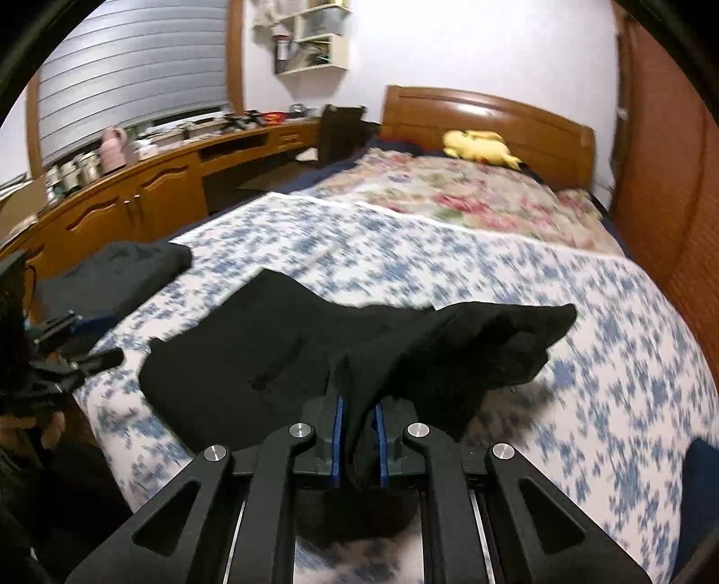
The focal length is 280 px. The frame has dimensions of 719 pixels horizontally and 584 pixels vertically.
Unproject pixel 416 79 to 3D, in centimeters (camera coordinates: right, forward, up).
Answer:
(38.2, 135.8, 153.4)

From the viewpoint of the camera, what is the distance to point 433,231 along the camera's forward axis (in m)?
0.713

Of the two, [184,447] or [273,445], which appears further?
[184,447]

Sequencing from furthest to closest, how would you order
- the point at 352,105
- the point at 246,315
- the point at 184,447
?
the point at 352,105
the point at 246,315
the point at 184,447

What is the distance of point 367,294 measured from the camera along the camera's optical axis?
499mm

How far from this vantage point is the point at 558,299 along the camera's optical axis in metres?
0.485

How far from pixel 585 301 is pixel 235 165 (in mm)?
1703

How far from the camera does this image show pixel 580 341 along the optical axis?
1.270ft

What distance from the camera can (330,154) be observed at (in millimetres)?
1392

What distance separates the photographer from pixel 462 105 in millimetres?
1316

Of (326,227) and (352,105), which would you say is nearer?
(326,227)

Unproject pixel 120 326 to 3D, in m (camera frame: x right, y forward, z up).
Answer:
(-0.448, 0.377, -0.033)

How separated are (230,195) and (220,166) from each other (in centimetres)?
22.5

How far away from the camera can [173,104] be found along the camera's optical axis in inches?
42.12

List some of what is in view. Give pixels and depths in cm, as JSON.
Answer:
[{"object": "wooden desk", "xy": [134, 197], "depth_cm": 82.3}, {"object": "black garment", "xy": [279, 359], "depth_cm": 33.7}]

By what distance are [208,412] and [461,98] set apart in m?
1.961

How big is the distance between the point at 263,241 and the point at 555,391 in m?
0.690

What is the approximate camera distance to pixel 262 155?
144.7 cm
